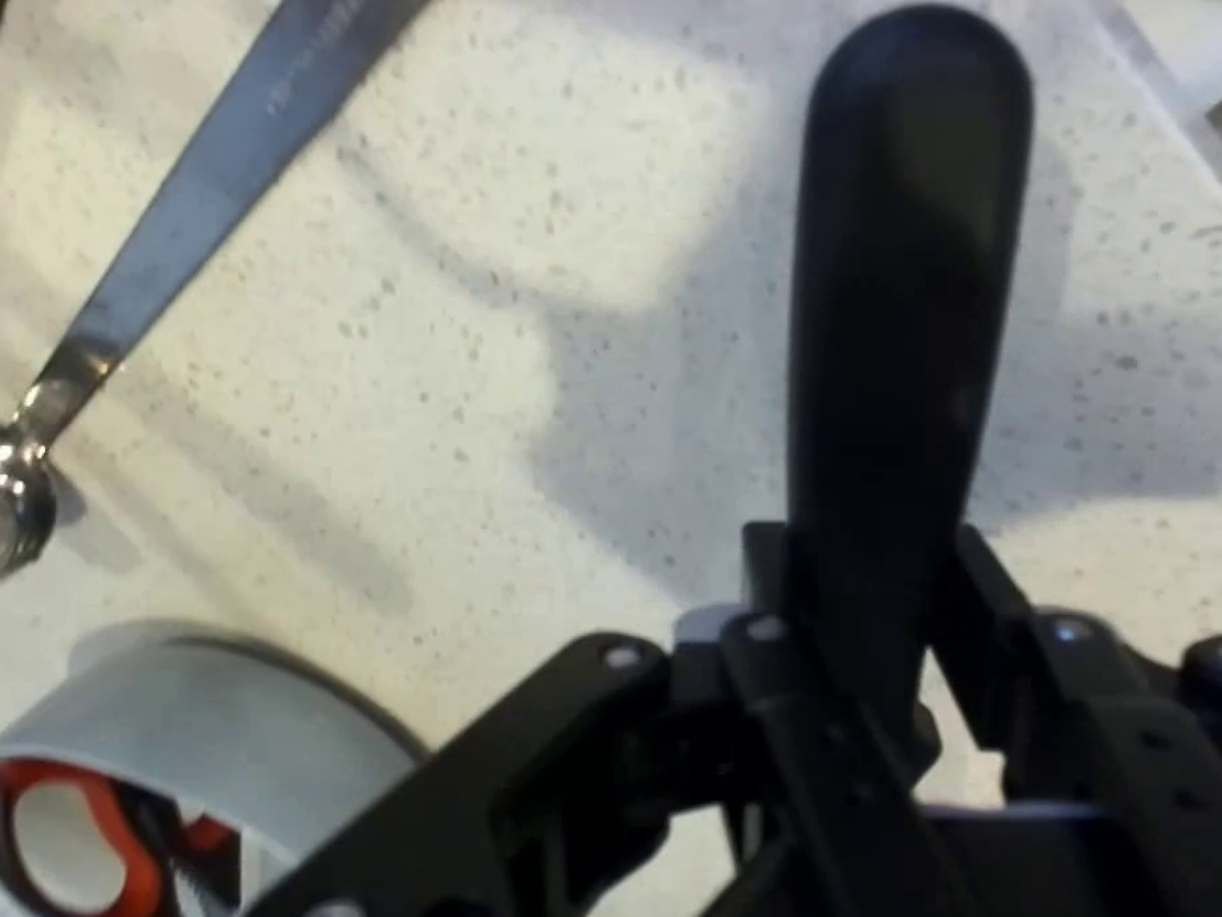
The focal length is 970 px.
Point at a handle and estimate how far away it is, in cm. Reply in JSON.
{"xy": [915, 157], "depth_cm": 11.7}
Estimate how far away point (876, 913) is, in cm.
7.3
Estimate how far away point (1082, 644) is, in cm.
12.4
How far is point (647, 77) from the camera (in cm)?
17.9
